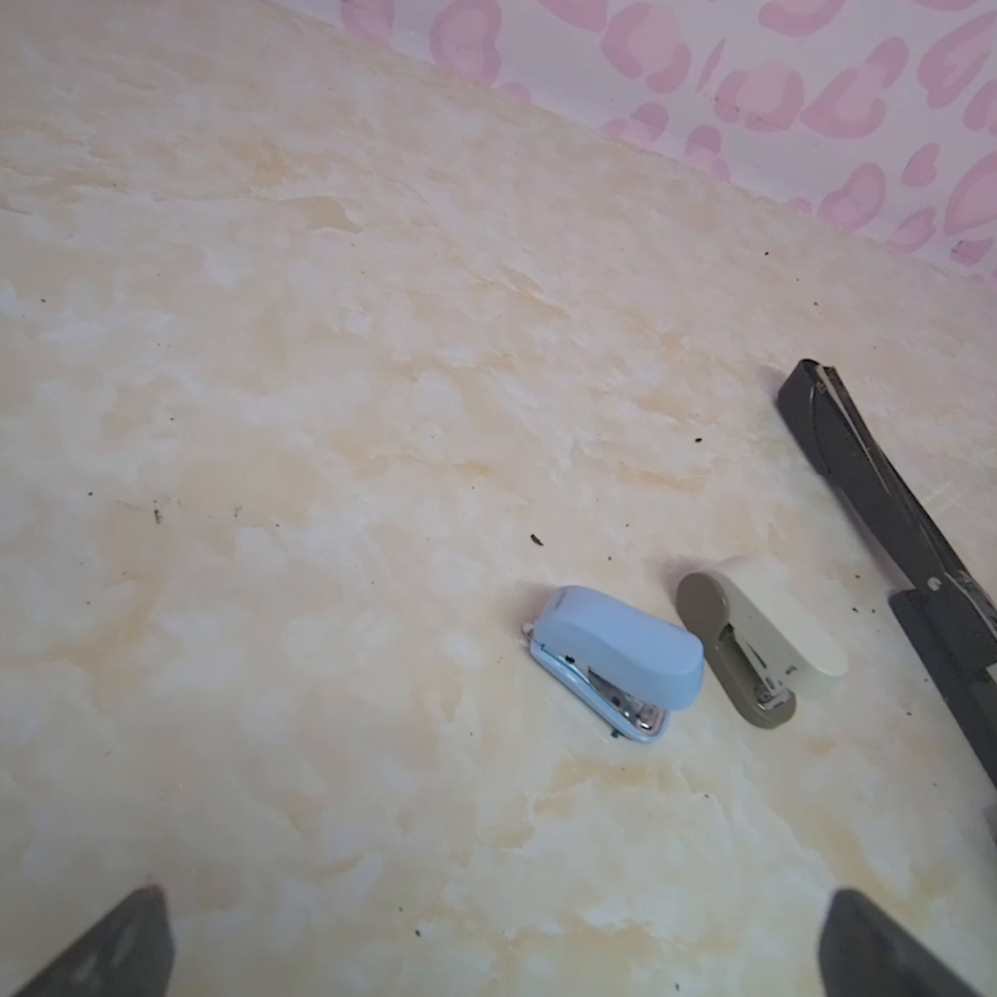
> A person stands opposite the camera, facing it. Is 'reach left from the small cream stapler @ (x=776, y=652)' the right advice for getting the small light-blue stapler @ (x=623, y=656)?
no
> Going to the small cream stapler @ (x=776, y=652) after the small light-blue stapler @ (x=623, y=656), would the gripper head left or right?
right
